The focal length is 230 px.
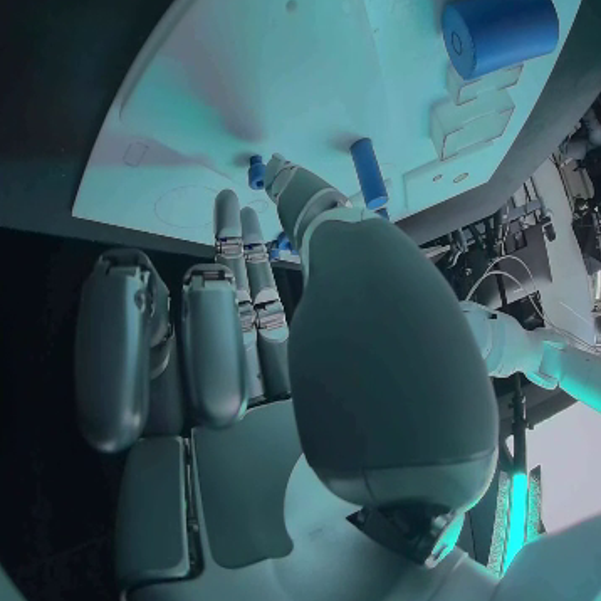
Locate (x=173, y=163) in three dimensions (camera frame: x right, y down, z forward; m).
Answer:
(-0.089, -0.074, 0.130)

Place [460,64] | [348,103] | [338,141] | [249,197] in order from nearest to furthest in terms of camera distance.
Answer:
[460,64], [348,103], [338,141], [249,197]

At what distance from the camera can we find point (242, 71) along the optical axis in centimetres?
8.0

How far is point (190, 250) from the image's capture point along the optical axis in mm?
285

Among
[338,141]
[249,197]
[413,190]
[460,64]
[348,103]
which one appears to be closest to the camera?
[460,64]

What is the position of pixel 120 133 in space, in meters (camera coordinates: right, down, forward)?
(-0.107, -0.074, 0.092)

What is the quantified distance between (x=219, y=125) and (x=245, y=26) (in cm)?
4.9

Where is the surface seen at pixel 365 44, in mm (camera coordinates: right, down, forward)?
(32, -101, 79)

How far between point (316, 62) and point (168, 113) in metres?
0.077

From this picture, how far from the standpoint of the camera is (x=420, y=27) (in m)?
0.070

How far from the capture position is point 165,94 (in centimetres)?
7.5

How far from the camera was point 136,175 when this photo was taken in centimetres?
12.8

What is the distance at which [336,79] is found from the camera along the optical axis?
97mm

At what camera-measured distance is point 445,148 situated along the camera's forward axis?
0.145 metres

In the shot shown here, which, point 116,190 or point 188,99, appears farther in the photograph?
point 116,190

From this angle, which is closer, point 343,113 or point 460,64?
point 460,64

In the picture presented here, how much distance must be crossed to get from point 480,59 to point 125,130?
0.619 ft

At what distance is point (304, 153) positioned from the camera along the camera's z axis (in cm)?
14.5

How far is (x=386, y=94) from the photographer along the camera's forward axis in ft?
0.370

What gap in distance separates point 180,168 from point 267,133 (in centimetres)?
6.9

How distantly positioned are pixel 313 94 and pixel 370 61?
3.5cm

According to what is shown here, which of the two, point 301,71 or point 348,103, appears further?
point 348,103

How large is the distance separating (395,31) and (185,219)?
0.678 feet
